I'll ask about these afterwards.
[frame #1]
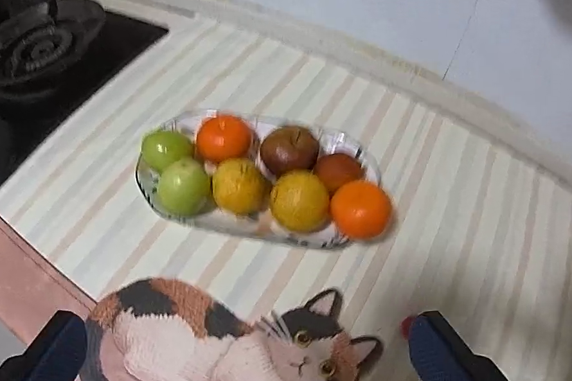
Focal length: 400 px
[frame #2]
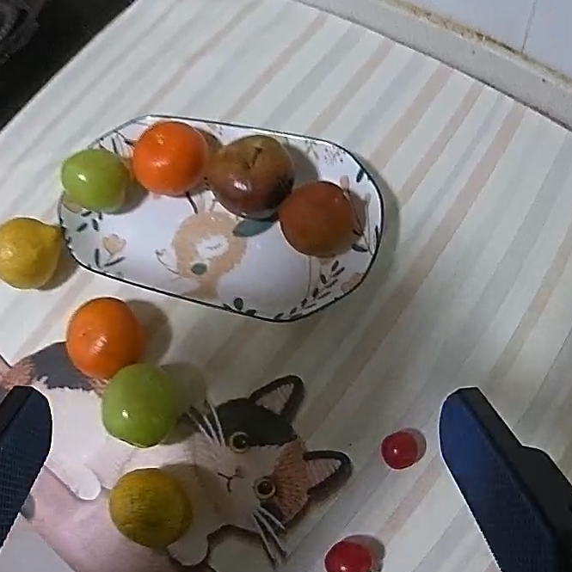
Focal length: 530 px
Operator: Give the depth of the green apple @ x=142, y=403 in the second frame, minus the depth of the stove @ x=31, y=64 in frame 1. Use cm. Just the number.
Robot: -20.6
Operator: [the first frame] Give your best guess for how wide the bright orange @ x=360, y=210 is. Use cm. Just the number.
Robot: 6.0
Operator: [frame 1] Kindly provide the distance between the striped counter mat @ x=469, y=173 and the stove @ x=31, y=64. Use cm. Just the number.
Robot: 68.6
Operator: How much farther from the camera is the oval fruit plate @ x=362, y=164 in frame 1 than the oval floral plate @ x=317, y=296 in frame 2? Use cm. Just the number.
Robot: 6.0
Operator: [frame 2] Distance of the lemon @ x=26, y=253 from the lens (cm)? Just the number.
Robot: 41.3
